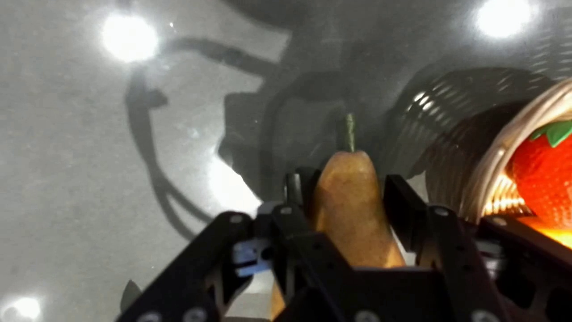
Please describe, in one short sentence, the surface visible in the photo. The surface is smooth, grey and somewhat shiny, with bright reflections and shadows on it.
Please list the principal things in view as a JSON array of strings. ["black gripper", "yellowish-brown pear-like object with a green stem", "woven basket", "red strawberry-like object with a green top", "grey surface"]
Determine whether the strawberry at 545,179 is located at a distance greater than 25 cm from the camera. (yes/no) no
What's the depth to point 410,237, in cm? about 14.0 cm
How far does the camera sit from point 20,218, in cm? about 18.1 cm
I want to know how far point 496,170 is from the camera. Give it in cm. about 15.5 cm
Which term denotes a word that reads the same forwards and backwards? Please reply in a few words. A palindrome.
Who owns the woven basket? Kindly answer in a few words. The photo cannot show that.
